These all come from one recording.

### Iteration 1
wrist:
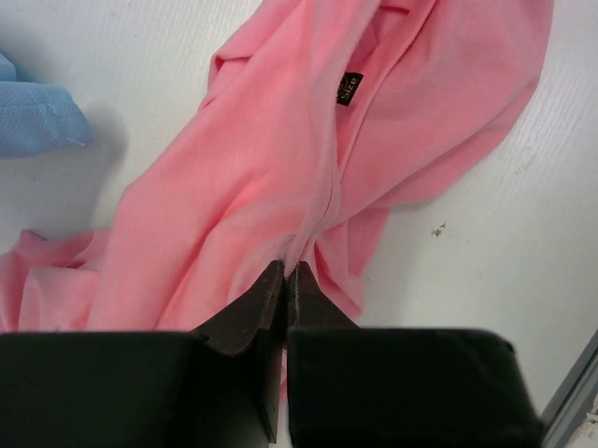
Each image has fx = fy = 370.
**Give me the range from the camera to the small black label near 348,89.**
approximately 7.5 in

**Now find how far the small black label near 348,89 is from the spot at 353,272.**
approximately 4.2 in

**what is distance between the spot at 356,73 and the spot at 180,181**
approximately 4.3 in


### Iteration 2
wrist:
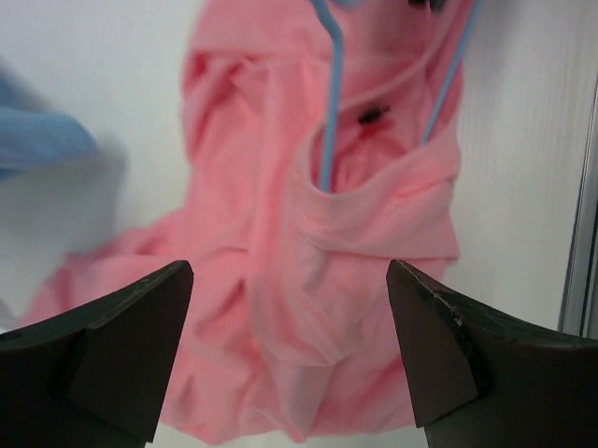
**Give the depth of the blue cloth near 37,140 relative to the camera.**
approximately 8.8 in

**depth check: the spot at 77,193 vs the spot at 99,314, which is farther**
the spot at 77,193

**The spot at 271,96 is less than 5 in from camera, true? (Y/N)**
N

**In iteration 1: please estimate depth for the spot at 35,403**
approximately 1.2 in

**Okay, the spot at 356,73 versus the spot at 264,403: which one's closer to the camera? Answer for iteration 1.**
the spot at 264,403

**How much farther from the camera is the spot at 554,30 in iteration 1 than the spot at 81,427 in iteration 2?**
4.7 in

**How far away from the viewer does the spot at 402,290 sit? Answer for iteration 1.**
approximately 9.3 in

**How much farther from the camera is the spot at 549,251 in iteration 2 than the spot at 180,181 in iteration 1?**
1.5 in

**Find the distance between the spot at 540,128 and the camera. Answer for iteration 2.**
approximately 9.1 in

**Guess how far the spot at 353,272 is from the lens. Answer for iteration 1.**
approximately 8.9 in

